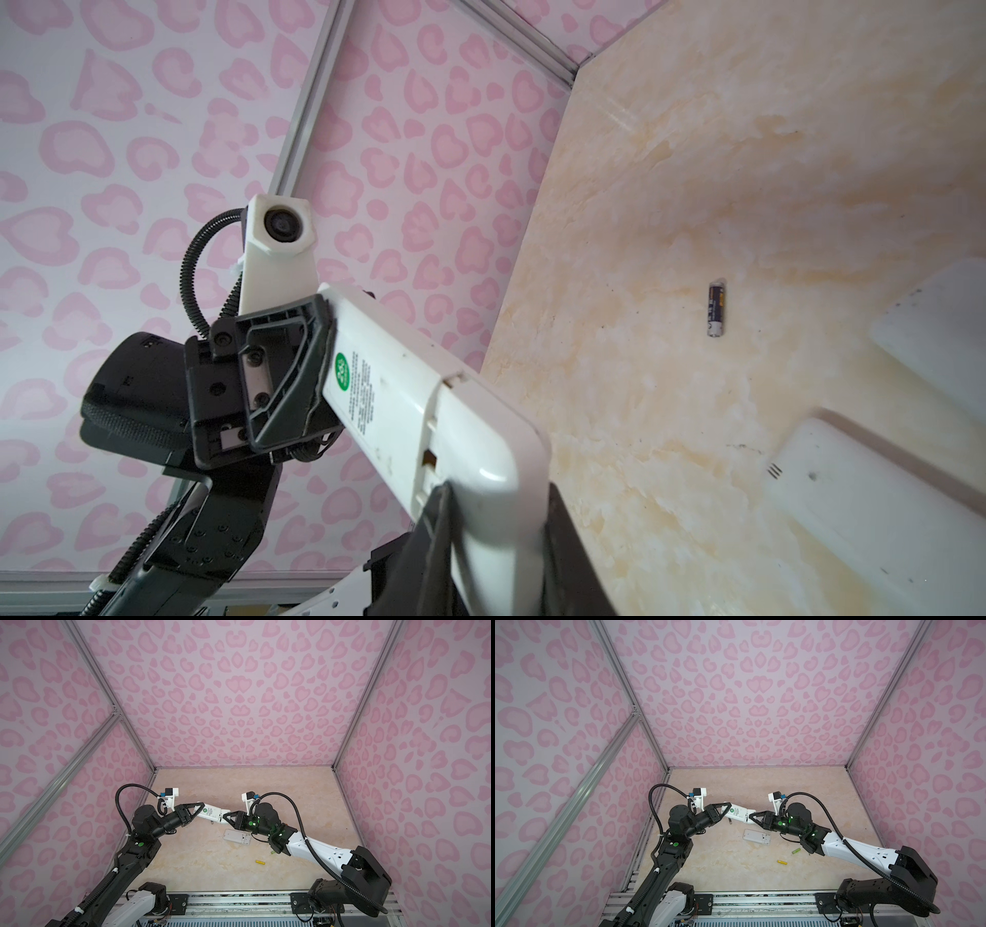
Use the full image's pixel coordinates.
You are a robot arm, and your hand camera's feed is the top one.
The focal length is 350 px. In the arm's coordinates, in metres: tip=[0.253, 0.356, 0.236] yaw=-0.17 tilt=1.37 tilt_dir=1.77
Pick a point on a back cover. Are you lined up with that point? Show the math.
Back cover: at (480, 427)
Where the gripper would land if lowered vertically: (839, 548)
Gap right in the image ≈ 0.017 m, ignoring height (the point only appears left of the landing spot because of the viewpoint)
Gap up in the image ≈ 0.013 m
Image right, in the arm's axes = (cos(yaw), sin(yaw)) = (cos(-0.17), sin(-0.17)) = (0.986, -0.169)
Image up, in the arm's axes = (-sin(yaw), cos(yaw)) = (0.169, 0.986)
Move = gap right * image right + gap up * image up = 0.017 * (0.986, -0.169) + 0.013 * (0.169, 0.986) = (0.019, 0.010) m
Goal = tip + move = (0.253, 0.356) + (0.019, 0.010) = (0.272, 0.366) m
Distance to move = sqrt(0.019^2 + 0.010^2) = 0.021 m
Lined up (within 0.02 m)? 0.021 >= 0.02, so no
